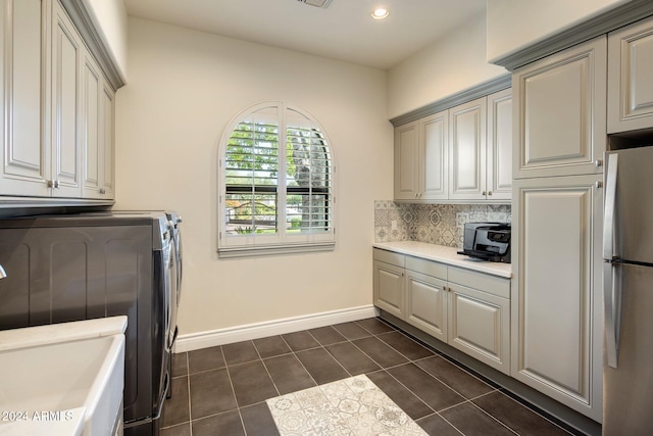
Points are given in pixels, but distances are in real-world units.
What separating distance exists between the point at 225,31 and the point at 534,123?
102 inches

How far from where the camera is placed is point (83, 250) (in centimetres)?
147

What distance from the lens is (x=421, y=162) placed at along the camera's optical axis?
339cm

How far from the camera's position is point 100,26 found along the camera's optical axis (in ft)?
5.81

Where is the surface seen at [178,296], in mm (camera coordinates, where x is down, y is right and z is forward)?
(536, -1013, 2225)

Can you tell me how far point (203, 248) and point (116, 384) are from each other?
1853 mm

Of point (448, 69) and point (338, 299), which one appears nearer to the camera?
point (448, 69)

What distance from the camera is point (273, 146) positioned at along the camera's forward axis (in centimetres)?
314

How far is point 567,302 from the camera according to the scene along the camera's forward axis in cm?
187

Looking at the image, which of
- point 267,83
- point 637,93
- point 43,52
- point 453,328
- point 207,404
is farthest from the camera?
point 267,83

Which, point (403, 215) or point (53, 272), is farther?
point (403, 215)

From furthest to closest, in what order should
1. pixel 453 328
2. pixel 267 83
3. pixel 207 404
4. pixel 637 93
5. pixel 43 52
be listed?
pixel 267 83, pixel 453 328, pixel 207 404, pixel 637 93, pixel 43 52

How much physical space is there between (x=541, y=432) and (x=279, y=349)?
196 cm

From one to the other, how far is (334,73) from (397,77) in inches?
28.1

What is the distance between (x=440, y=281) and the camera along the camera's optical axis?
9.14 feet

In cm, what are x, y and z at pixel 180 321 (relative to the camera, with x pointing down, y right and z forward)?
(92, -130, 289)

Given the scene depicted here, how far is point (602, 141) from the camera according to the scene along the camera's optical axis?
1.72m

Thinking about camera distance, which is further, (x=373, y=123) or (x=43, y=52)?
(x=373, y=123)

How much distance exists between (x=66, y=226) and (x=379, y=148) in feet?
9.85

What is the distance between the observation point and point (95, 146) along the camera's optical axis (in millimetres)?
2049

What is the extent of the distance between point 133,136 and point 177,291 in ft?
4.77

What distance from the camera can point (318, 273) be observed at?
11.4 feet

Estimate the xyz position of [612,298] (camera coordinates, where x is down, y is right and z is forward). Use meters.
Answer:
(0.38, 1.34, 1.52)
